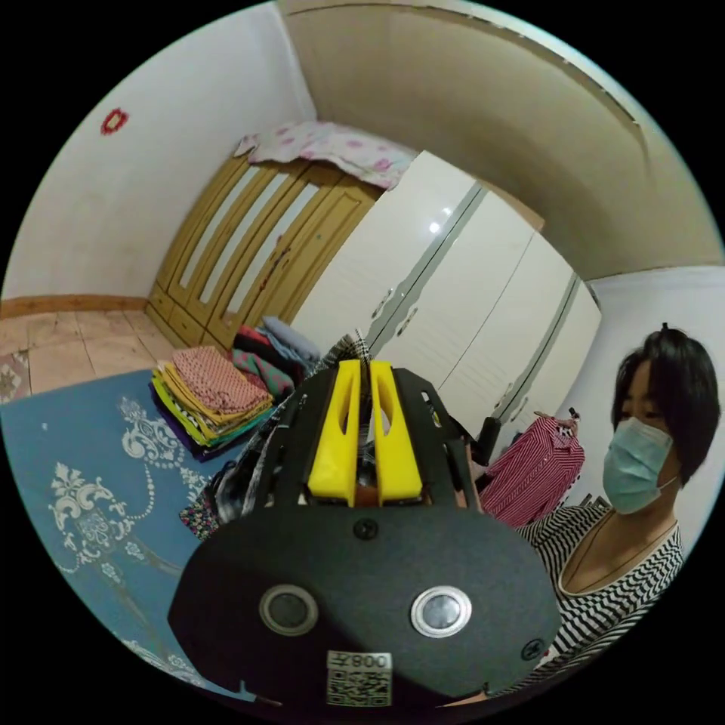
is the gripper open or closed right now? it's closed or nearly so, with the two yellow fingers close together.
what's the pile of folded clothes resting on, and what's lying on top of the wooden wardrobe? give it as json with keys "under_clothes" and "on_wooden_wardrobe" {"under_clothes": "blue patterned bed cover", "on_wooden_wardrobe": "white cloth with pink pattern"}
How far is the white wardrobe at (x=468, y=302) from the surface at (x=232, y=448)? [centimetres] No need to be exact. 265
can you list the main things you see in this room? there's a blue patterned bed cover, folded clothes, a wooden wardrobe, a white wardrobe, a red striped shirt, a person in a face mask and a black and yellow gripper.
